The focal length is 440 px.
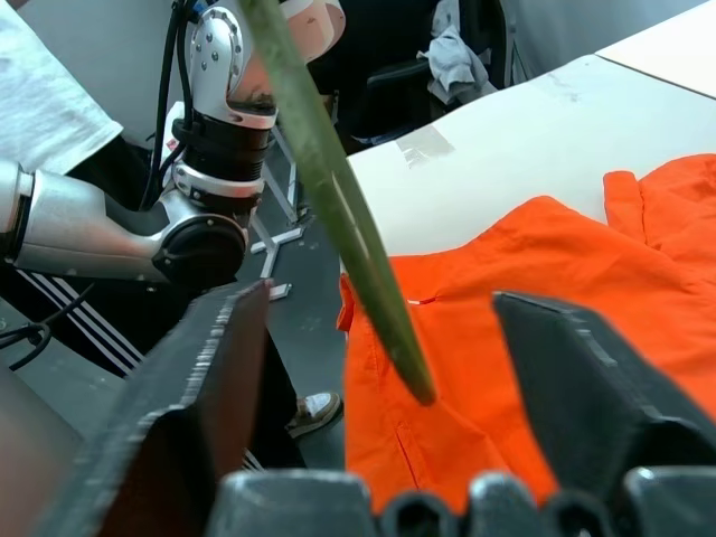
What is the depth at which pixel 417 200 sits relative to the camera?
1.539 ft

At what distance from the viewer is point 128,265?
12.44 inches

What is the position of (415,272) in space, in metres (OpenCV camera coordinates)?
(0.052, 0.004, 0.368)

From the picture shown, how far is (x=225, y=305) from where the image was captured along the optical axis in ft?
0.256

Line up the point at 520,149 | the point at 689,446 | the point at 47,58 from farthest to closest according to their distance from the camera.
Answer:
the point at 47,58 > the point at 520,149 > the point at 689,446

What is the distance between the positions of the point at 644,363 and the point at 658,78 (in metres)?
0.545

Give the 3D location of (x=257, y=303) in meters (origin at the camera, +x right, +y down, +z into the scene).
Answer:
(-0.019, 0.007, 0.091)

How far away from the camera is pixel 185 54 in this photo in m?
0.292

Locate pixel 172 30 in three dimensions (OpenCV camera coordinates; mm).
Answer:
(-117, -154, 286)

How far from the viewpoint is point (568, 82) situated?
0.540m

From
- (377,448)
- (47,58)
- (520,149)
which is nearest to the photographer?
(377,448)

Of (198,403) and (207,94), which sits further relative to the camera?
(207,94)

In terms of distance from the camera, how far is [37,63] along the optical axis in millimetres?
743

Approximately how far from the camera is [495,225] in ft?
1.180

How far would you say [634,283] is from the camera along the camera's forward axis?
0.898 feet

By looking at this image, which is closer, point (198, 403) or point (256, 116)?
point (198, 403)

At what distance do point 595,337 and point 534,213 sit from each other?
299 millimetres

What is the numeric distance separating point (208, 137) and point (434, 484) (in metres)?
0.252

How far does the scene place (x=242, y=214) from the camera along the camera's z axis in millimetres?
337

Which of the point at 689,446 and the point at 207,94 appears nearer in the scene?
the point at 689,446

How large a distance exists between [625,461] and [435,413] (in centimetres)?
18.8

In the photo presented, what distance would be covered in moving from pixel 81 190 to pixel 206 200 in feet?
0.273

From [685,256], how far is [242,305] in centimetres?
29.7
